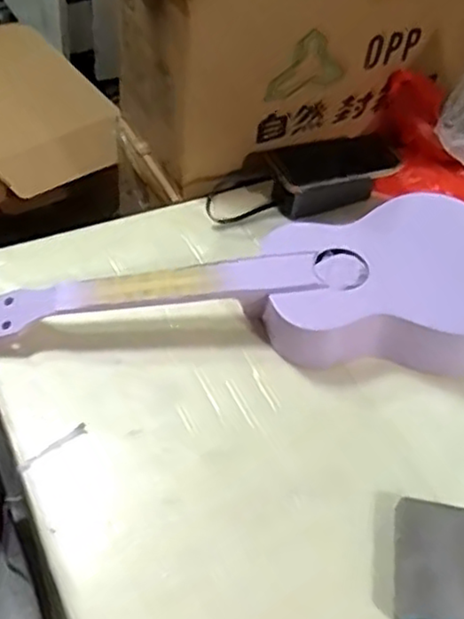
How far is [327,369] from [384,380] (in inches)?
2.32

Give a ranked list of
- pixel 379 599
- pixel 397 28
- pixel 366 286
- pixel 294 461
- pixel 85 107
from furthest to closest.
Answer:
pixel 85 107, pixel 397 28, pixel 366 286, pixel 294 461, pixel 379 599

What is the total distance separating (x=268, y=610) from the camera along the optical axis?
575 millimetres

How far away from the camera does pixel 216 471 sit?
0.646 metres

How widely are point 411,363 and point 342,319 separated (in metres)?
0.094

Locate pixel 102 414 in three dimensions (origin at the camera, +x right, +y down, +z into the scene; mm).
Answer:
(-121, 98, 678)

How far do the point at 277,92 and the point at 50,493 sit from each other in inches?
20.25

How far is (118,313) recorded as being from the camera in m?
0.741

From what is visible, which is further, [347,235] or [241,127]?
[241,127]

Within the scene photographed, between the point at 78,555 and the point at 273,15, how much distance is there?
22.23 inches

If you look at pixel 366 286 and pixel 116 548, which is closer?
pixel 116 548

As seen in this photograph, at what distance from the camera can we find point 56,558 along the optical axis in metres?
0.592

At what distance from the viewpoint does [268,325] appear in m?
0.726

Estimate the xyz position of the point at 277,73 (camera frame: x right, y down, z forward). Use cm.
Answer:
(5.3, -27.7, 81.5)

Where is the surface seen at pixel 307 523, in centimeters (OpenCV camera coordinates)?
(6.5, 18.3, 61.8)

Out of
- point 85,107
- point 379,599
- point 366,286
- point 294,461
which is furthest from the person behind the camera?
point 85,107

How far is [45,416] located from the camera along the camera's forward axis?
67.5 centimetres

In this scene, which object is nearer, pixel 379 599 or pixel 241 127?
pixel 379 599

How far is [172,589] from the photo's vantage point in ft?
1.908

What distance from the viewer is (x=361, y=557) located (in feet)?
1.980

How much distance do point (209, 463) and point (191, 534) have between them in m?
0.066

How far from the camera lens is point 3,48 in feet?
4.172

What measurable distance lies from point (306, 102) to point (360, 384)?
372 millimetres
